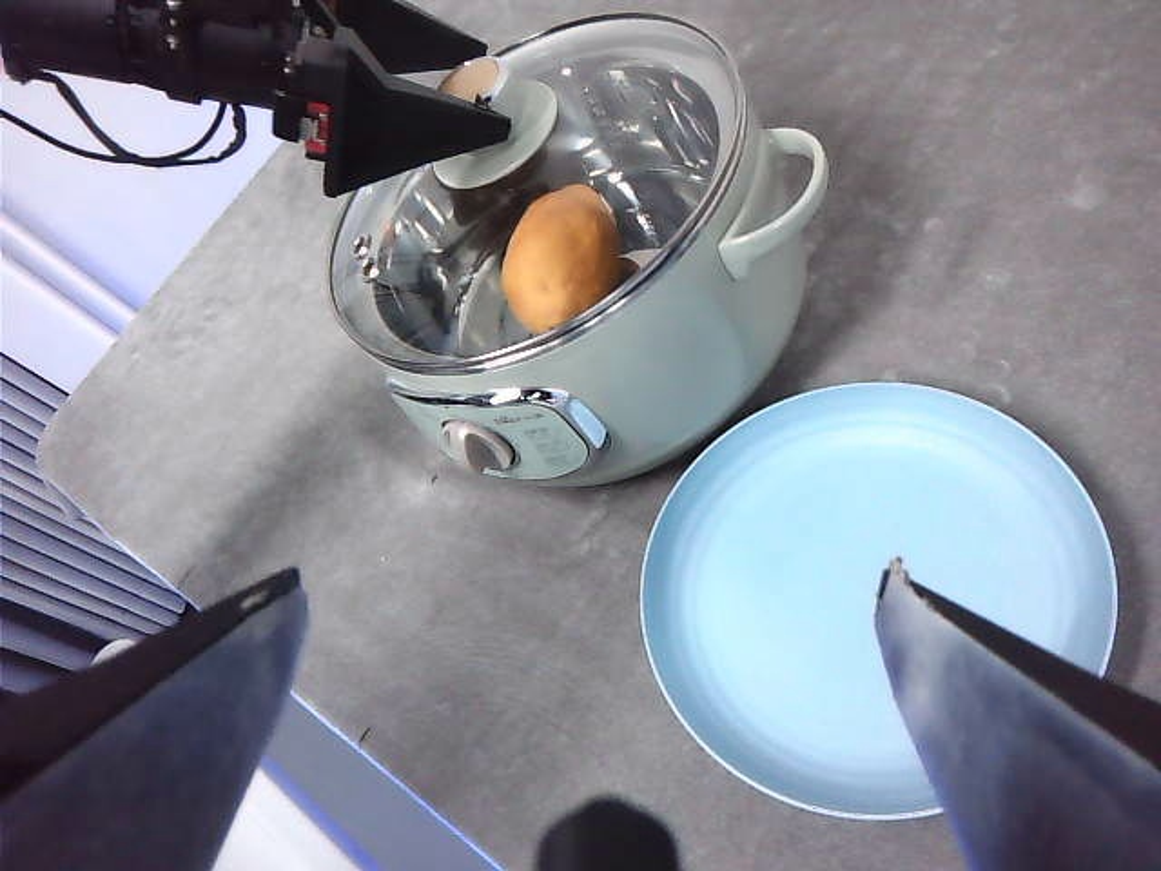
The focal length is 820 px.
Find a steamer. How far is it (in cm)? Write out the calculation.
Location: (599, 401)
Endpoints: (416, 426), (750, 103)
Apparent size = sqrt((750 - 416)^2 + (426 - 103)^2) = 465 px
Real size: about 22.8 cm
Distance = focal length * real size / apparent size = 820 * 22.8 / 465 = 40.2 cm
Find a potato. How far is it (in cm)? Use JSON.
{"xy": [561, 256], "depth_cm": 43.5}
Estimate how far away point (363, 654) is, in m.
0.487
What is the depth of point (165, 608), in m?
1.565
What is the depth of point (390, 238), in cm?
47.4
